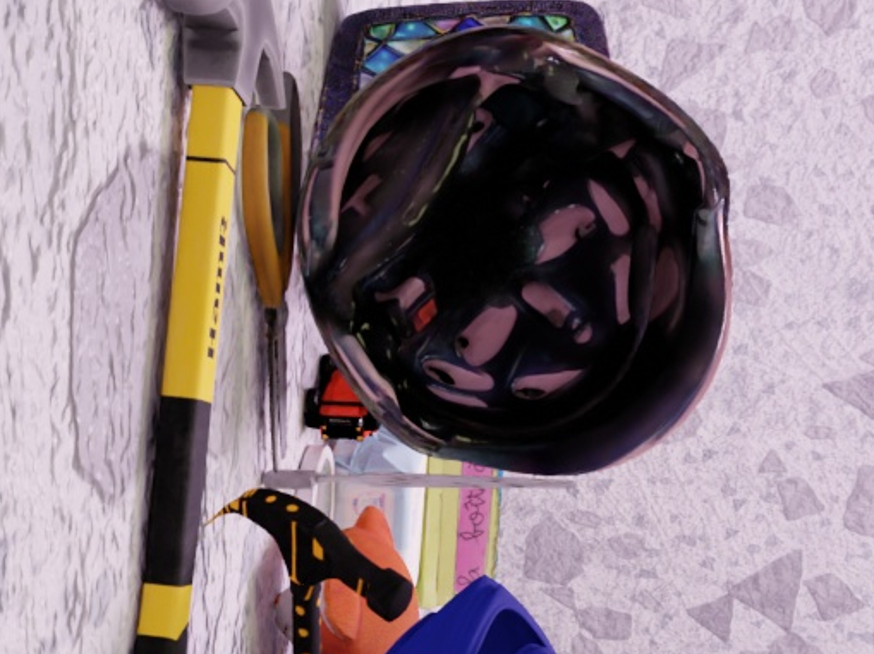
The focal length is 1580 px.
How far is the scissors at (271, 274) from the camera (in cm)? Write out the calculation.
Opposite edges: (291, 74), (268, 461)
Real size across the line of sight ≈ 21.1 cm
Apparent size = √((291 − 268)² + (461 − 74)²) = 388 px
Depth = focal length × real size / apparent size = 1580 × 21.1 / 388 = 85.9 cm
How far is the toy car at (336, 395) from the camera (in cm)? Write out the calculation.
Opposite edges: (318, 359), (372, 434)
Real size across the line of sight ≈ 6.4 cm
Apparent size = √((372 − 318)² + (434 − 359)²) = 92 px
Depth = focal length × real size / apparent size = 1580 × 6.4 / 92 = 109.9 cm
